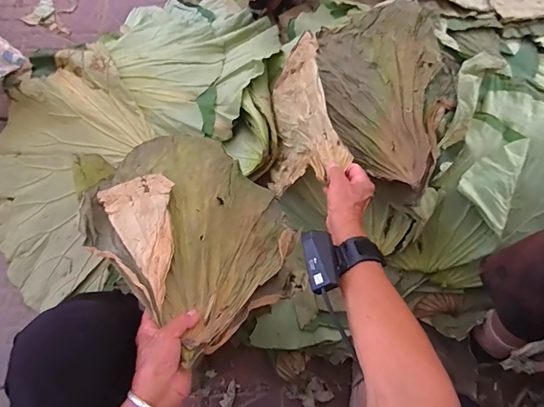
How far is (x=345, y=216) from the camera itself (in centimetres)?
49.1

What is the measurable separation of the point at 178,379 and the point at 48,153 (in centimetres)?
69.0

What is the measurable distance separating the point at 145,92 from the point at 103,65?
0.109 m

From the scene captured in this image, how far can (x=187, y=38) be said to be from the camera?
0.974 m

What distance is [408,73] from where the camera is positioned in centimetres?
68.6

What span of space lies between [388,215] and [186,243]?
0.426 m

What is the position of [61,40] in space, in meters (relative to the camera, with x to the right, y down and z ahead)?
(-0.588, -0.456, 1.070)

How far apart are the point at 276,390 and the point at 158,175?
20.63 inches

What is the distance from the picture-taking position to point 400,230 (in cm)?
74.9

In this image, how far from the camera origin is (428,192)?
67.9 cm

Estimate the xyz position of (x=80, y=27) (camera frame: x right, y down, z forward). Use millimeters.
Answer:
(-544, -501, 1083)

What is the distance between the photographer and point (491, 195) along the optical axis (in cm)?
67.7

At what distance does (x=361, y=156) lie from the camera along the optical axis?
697 millimetres

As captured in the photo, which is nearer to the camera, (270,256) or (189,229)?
(189,229)

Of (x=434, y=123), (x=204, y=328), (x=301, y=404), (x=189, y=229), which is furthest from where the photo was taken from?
(x=301, y=404)

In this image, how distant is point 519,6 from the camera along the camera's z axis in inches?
29.84

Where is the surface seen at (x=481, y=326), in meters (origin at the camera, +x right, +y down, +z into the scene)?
(0.413, 0.243, 0.754)

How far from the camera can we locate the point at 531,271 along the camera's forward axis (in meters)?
0.544

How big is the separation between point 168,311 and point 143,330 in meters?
0.032

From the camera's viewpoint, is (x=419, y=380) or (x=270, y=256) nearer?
(x=419, y=380)

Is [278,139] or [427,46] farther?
[278,139]

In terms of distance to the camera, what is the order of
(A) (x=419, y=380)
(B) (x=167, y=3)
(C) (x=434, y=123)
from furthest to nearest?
(B) (x=167, y=3), (C) (x=434, y=123), (A) (x=419, y=380)

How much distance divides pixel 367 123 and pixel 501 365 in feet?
1.959
